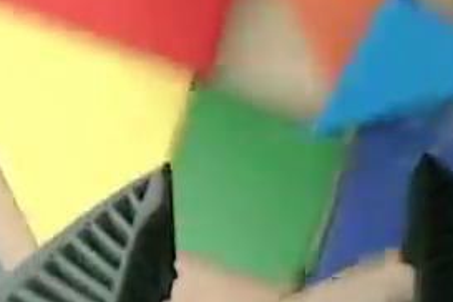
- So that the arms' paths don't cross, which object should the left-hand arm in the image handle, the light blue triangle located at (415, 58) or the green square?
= the green square
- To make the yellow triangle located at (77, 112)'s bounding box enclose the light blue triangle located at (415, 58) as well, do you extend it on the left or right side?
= right
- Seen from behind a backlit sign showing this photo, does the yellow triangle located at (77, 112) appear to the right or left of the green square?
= right
